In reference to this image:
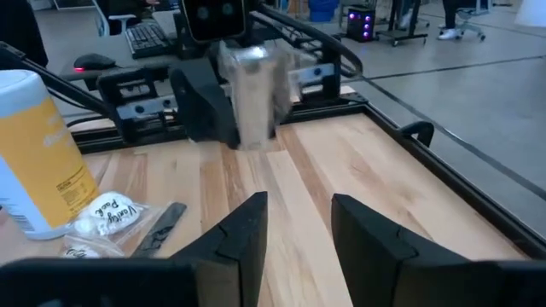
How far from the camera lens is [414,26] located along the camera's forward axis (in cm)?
431.3

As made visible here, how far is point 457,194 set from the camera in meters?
0.440

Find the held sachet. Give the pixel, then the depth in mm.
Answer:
[252, 94], 108 mm

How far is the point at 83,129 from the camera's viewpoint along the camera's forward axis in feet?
2.122

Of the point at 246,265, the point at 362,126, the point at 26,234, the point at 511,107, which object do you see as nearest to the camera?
the point at 246,265

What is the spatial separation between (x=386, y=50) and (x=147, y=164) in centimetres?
447.2

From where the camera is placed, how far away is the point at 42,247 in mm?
385

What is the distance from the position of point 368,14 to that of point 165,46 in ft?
14.267

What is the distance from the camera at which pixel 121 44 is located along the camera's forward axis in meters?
1.101

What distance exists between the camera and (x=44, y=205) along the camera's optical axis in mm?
367

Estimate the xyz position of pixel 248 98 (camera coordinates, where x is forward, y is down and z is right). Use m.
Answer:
(0.110, -0.022, -0.010)

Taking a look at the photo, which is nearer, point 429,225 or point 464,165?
point 429,225

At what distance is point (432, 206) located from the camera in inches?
16.60

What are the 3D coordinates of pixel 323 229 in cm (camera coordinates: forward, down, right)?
(39.5, 10.7, 7.2)

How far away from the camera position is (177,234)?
15.62 inches

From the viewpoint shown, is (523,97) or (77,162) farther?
(523,97)

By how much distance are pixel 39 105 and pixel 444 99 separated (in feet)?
10.444

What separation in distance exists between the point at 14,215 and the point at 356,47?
4776 mm
